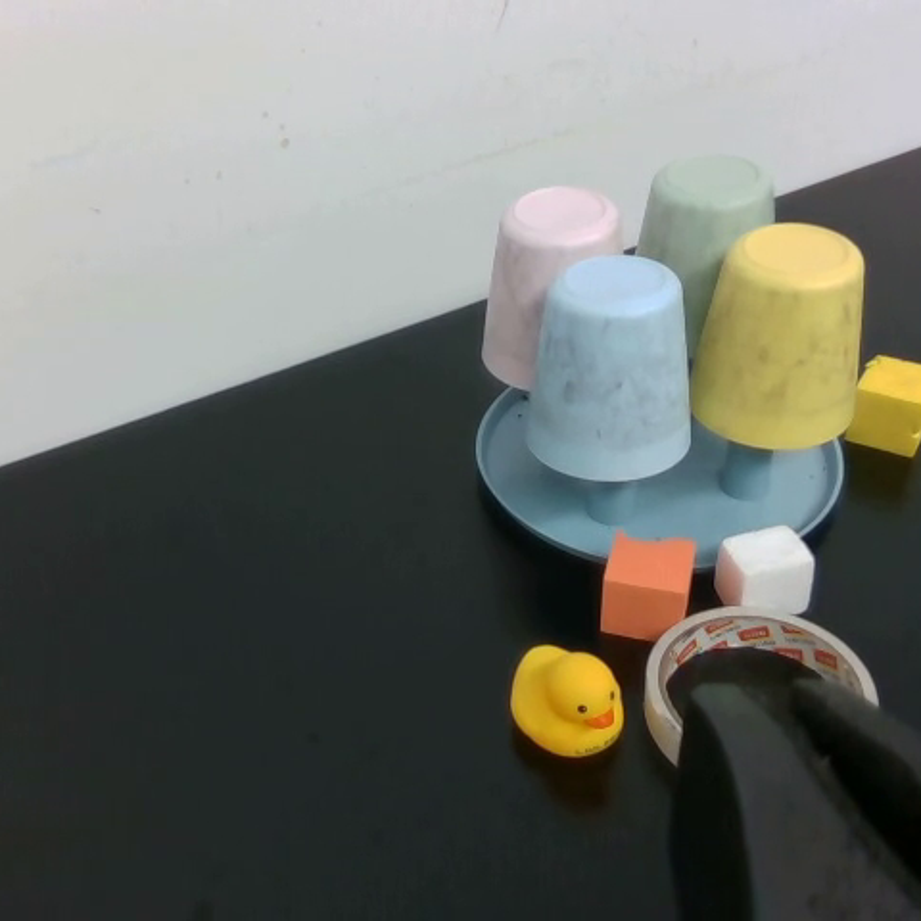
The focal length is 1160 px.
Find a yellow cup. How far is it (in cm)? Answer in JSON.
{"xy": [774, 375], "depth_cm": 52.5}
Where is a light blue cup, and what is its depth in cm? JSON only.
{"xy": [609, 401], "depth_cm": 52.4}
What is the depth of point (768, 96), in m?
0.819
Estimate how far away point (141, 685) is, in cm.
54.0
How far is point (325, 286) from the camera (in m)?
0.733
